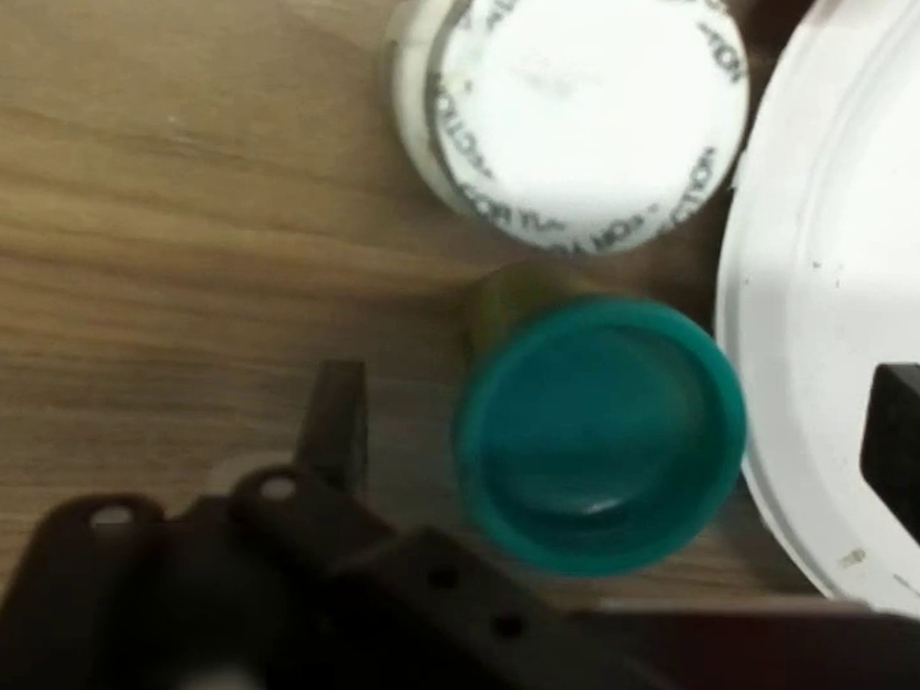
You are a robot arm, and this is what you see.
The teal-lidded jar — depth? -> ~6.4 inches.
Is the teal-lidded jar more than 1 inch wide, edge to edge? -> Yes.
